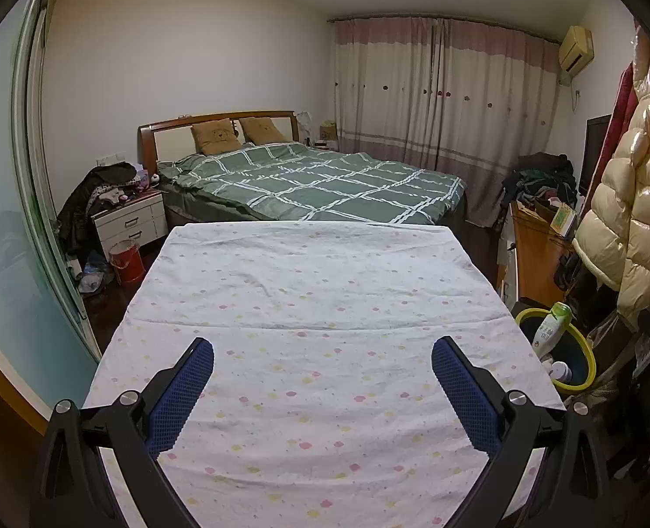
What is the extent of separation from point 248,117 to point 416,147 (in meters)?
1.98

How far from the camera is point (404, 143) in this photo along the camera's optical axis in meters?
2.98

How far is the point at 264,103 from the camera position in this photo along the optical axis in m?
2.62

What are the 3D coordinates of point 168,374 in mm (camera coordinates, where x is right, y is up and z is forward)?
(-54, -38, 76)

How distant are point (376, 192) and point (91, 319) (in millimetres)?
1964

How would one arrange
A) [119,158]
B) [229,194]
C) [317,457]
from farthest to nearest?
[119,158] > [229,194] > [317,457]

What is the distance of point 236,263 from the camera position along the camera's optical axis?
45.9 centimetres

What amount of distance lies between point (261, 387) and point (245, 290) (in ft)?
0.58

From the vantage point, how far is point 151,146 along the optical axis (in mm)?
1768

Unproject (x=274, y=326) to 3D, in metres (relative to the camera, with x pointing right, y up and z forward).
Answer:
(-0.065, -0.081, 0.339)

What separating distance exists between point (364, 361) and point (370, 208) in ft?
3.33

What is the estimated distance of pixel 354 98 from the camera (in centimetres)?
306.6

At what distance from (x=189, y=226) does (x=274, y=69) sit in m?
2.95

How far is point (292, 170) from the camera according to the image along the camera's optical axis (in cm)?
193.4

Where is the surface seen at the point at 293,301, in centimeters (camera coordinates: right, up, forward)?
(-4.5, -5.4, 38.6)

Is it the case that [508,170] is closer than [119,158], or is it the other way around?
[119,158]

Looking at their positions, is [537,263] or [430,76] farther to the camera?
[430,76]

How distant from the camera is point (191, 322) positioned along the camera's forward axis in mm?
329

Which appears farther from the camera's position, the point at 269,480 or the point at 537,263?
the point at 537,263

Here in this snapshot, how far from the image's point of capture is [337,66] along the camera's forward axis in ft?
9.76

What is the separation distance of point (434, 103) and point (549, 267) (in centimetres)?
254.0

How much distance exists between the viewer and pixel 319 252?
1.673ft

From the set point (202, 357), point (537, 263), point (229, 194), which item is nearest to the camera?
point (202, 357)
